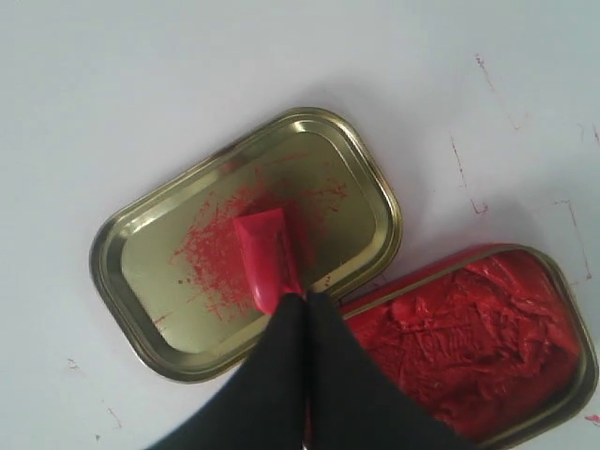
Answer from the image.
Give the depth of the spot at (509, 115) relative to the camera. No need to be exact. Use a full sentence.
The spot at (509, 115) appears at a camera distance of 22 centimetres.
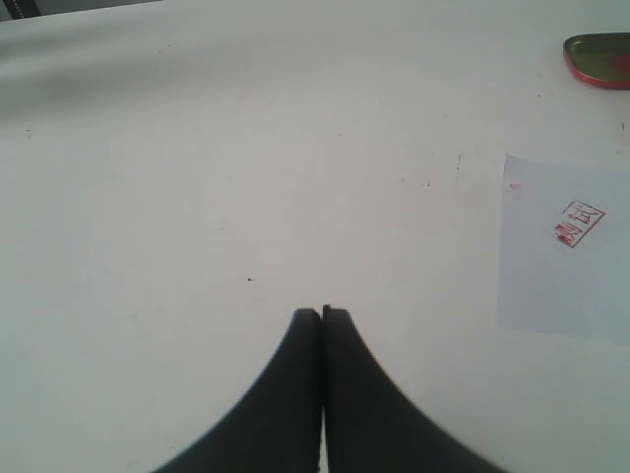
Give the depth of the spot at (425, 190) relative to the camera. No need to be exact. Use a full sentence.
The spot at (425, 190) appears at a camera distance of 33 centimetres.
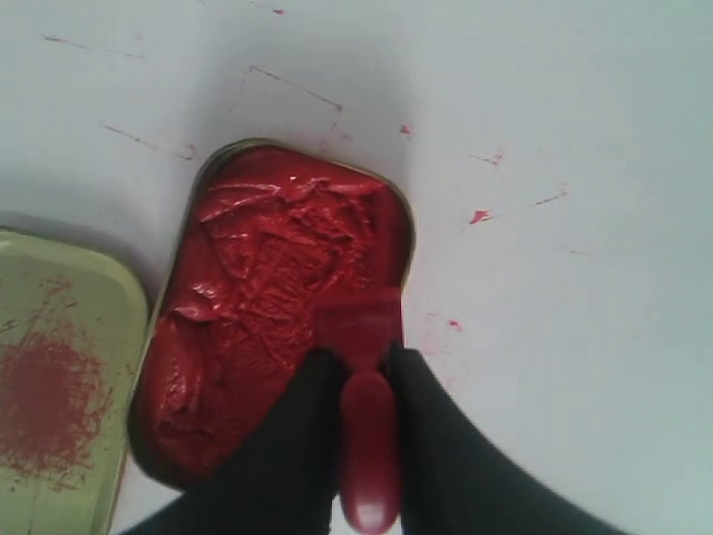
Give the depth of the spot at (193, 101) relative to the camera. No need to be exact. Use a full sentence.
The spot at (193, 101) appears at a camera distance of 22 centimetres.
